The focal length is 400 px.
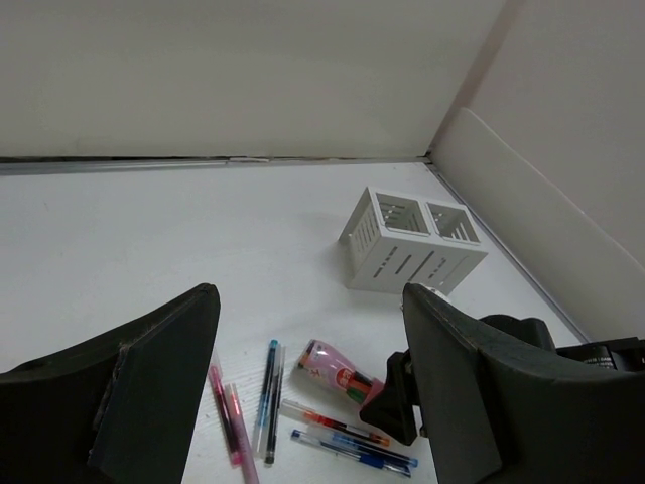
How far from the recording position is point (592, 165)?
2.452 ft

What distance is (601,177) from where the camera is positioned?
0.737 metres

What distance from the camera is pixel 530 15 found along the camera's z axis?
0.799 meters

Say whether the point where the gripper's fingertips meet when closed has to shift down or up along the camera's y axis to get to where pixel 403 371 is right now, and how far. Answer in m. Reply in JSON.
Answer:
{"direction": "down", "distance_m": 0.111}

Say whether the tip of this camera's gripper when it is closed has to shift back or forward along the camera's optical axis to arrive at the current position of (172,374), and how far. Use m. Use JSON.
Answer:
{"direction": "back", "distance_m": 0.045}

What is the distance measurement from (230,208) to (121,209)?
0.165 meters

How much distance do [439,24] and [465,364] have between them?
0.850 meters

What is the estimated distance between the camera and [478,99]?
0.928 metres

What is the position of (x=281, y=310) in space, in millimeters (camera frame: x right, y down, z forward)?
(-62, 89, 563)

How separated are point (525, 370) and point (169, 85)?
0.674 meters

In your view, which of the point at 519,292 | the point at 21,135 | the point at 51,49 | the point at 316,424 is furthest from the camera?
the point at 519,292

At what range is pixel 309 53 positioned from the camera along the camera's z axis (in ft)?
2.248

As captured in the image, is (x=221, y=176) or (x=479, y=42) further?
(x=479, y=42)

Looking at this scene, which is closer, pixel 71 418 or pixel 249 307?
pixel 71 418

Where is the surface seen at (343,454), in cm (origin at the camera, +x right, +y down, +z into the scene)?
(2.1, 24.0, 45.6)

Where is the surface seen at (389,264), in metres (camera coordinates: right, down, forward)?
(0.097, 0.025, 0.596)

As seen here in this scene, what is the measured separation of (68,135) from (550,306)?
917 mm

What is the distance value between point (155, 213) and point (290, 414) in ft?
1.185

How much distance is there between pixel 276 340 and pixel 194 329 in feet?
1.377

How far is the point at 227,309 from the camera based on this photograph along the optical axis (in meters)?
0.534

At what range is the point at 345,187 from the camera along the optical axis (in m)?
0.819

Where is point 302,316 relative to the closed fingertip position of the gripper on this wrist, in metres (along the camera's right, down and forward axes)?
(-0.027, 0.082, 0.418)

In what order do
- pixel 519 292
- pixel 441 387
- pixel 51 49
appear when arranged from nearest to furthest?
pixel 441 387
pixel 51 49
pixel 519 292

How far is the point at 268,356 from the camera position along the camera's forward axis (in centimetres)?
50.4

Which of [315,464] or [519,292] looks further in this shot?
[519,292]

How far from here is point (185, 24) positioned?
562 mm

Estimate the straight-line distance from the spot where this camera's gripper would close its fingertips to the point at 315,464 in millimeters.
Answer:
368
